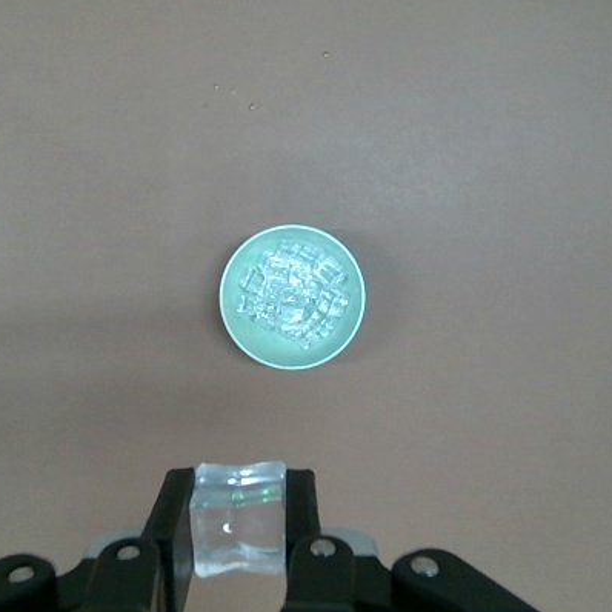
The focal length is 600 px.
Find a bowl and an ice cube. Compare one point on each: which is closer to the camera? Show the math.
Bowl: at (239, 331), depth: about 57.0 cm
Ice cube: at (239, 518), depth: about 14.5 cm
Comparison: 14.5 < 57.0
Closer: ice cube
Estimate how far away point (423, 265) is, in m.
0.59
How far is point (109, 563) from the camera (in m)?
0.11
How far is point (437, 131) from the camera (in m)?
0.58
